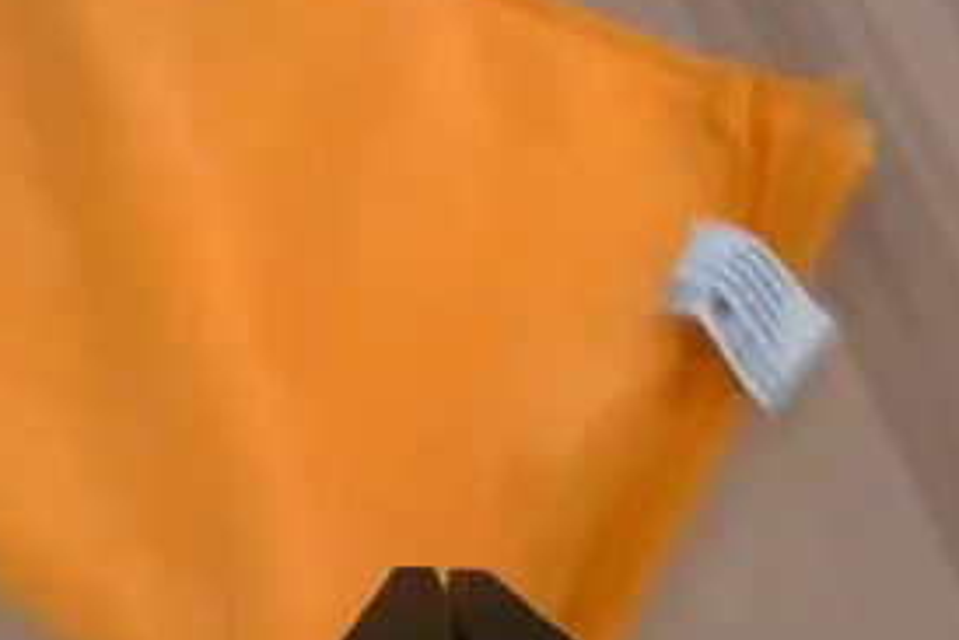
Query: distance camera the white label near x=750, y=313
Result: 19.9 centimetres
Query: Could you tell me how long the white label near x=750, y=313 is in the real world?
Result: 3.1 centimetres
